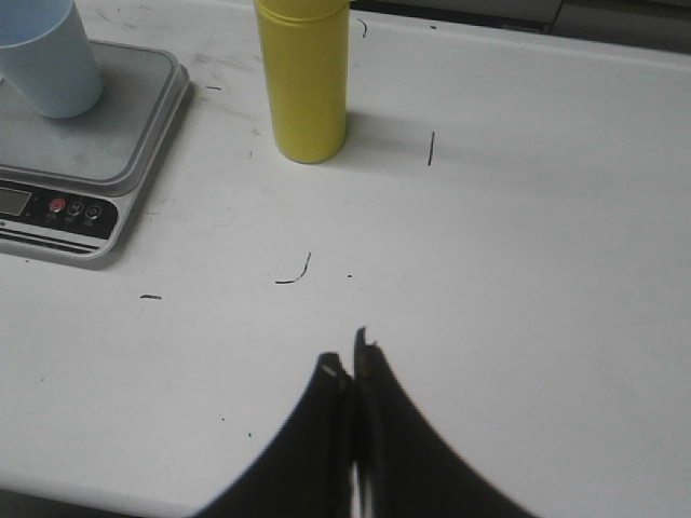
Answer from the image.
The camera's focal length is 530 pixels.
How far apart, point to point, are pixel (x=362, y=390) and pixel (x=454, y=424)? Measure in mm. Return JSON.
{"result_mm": 291}
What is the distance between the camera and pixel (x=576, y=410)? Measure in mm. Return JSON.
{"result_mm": 366}
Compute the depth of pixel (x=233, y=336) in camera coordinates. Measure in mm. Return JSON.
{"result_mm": 385}
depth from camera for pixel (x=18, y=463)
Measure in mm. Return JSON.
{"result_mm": 339}
